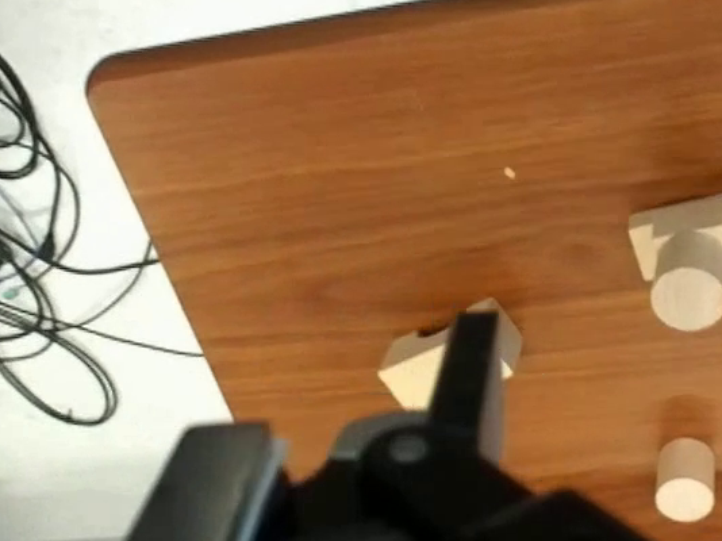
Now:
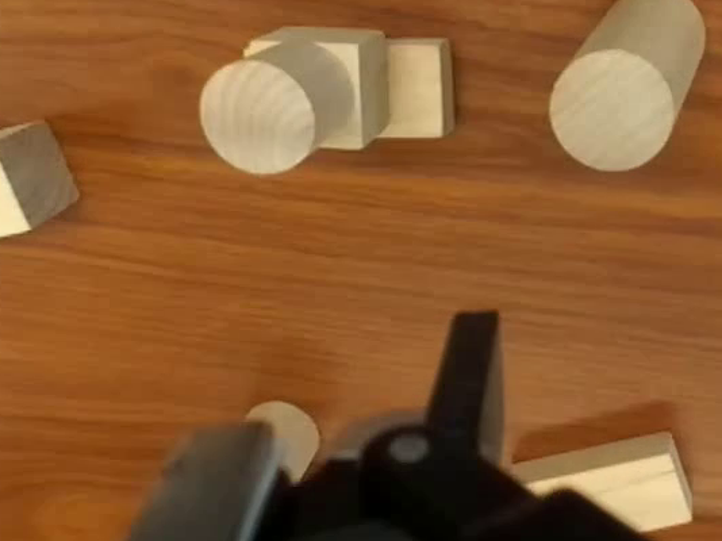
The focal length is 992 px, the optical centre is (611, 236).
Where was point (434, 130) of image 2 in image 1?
out of view
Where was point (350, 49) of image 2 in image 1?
[719, 228]
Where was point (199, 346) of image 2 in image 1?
[621, 414]
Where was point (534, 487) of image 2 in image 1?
out of view
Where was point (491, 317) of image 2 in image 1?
on the gripper
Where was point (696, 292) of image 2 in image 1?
out of view
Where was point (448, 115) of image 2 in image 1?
out of view
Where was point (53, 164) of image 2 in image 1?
[507, 324]
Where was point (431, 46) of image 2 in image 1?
out of view
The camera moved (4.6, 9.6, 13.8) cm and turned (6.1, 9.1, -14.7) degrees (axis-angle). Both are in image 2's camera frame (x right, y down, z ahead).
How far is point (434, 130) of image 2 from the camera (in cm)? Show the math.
Match in image 1: out of view, so can't triangulate
Depth ~ 31.3 cm
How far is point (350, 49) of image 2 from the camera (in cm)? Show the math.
Match in image 1: (719, 228)
Lens distortion: small
With the camera's turn undone = (719, 228) rotated by (-6.1, -9.1, 14.7) degrees = (548, 340)
Shift in y = 340 - 49 = 291 px
Pixels from centre = 340 - 236 = 104 px
Depth = (focal length * move down - pixels from centre * move ahead) / shift = (992 * 9.6 - 104 * 13.8) / 291 = (9523.2 - 1435.2) / 291 = 8088 / 291 = 27.8 cm
